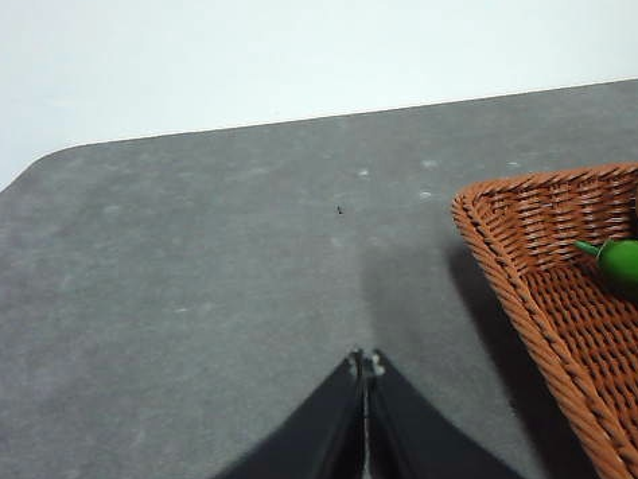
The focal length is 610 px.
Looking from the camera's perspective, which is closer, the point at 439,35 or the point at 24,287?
the point at 24,287

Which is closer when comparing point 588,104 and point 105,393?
point 105,393

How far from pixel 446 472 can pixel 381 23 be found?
2.356ft

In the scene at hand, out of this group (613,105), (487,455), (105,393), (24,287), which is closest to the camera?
(487,455)

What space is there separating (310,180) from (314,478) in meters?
0.526

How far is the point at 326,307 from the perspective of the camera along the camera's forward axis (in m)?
0.400

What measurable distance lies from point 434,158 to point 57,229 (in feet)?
1.180

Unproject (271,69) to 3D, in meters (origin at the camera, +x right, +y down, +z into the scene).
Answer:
(-0.057, -0.207, 0.752)

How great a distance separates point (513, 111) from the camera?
0.715 meters

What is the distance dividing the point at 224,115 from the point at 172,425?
1.705ft

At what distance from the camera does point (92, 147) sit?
779 millimetres

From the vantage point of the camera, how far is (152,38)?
729mm

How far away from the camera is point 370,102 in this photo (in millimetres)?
778

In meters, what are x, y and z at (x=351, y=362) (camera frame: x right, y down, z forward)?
(0.007, 0.025, 0.124)

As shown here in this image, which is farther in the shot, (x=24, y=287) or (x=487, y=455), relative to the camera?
(x=24, y=287)

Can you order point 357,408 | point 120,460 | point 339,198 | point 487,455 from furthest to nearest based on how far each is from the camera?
point 339,198 → point 120,460 → point 357,408 → point 487,455

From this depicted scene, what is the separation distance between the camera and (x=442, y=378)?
0.324 metres

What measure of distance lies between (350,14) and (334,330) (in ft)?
1.568

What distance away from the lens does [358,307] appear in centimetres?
39.5

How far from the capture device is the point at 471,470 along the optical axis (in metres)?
0.080

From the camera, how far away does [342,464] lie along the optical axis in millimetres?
96

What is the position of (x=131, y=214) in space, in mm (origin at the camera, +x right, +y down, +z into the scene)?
(-170, -23, 574)

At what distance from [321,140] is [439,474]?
64.1 cm
